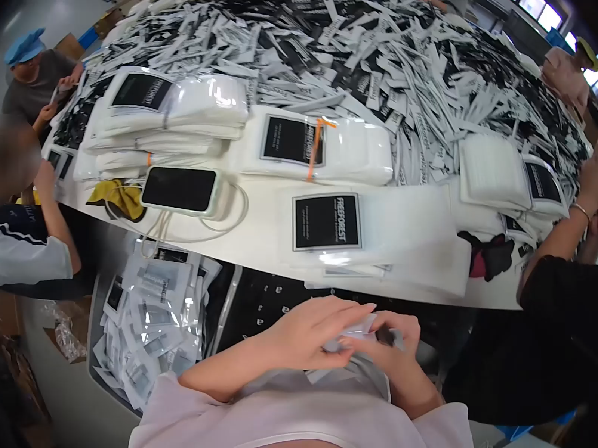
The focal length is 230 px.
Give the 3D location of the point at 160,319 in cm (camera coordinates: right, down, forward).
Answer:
(-32.7, 23.0, 43.9)

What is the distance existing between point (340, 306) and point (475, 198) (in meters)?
0.28

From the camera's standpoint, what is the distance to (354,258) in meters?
0.33

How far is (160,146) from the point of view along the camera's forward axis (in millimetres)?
326

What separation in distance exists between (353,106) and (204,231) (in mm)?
352

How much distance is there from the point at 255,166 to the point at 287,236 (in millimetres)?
120

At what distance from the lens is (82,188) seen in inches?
15.40

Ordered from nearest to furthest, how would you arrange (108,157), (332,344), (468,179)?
(332,344)
(468,179)
(108,157)

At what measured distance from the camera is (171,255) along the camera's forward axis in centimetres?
49.4

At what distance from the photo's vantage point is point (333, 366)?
21.5cm

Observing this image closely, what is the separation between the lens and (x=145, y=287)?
453 mm

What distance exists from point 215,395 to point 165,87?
0.49 metres

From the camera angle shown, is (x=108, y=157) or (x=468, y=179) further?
(x=108, y=157)

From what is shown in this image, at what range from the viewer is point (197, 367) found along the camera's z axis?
253mm

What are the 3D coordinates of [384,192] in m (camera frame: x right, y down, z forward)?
(0.134, -0.049, 0.341)

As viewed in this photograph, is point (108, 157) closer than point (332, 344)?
No

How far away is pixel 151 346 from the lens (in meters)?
0.42

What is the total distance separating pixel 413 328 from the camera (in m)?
0.21

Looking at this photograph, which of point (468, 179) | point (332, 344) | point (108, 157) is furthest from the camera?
point (108, 157)

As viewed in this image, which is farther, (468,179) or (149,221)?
(149,221)

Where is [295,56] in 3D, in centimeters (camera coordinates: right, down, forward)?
(-0.3, -32.8, 36.3)

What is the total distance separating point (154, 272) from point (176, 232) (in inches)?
7.16

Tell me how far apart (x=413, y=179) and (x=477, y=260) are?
19.4 cm
